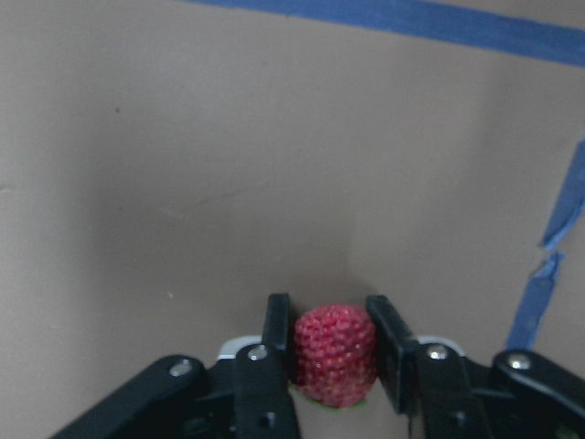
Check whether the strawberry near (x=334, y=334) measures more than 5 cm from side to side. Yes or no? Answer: No.
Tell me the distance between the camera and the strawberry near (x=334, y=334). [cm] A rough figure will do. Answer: 13 cm.
